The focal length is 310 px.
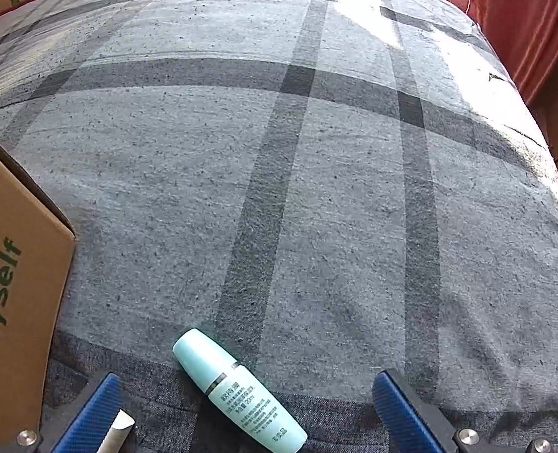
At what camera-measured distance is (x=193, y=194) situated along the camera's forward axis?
0.209 metres

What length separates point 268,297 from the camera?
17.7 centimetres

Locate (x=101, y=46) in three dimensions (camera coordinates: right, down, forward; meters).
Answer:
(-0.233, -0.269, 0.324)

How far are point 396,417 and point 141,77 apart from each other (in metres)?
0.356

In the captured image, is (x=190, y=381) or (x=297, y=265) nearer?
(x=190, y=381)

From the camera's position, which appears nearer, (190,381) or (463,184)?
(190,381)

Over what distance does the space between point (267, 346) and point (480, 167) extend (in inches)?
10.22

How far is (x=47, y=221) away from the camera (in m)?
0.149

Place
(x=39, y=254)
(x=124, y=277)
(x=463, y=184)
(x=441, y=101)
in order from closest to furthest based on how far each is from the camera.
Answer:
(x=39, y=254), (x=124, y=277), (x=463, y=184), (x=441, y=101)

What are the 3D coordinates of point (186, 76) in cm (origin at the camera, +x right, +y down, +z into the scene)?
(-9.0, -16.0, 28.0)

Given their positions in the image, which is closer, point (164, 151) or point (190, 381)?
point (190, 381)

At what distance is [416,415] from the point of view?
0.240ft

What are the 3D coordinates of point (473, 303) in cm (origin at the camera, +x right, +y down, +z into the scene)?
(14.3, 4.8, 18.5)

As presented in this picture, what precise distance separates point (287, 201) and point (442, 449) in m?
0.176

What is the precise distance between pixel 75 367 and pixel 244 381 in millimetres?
112

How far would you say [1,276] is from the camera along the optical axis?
10.8 cm

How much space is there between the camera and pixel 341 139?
0.246 metres

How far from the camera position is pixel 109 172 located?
0.218 meters

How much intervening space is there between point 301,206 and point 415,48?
1.117ft

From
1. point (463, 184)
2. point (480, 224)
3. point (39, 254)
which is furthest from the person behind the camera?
point (463, 184)

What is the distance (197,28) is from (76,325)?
378 mm

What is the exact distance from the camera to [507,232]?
0.216m

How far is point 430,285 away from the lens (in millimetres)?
189
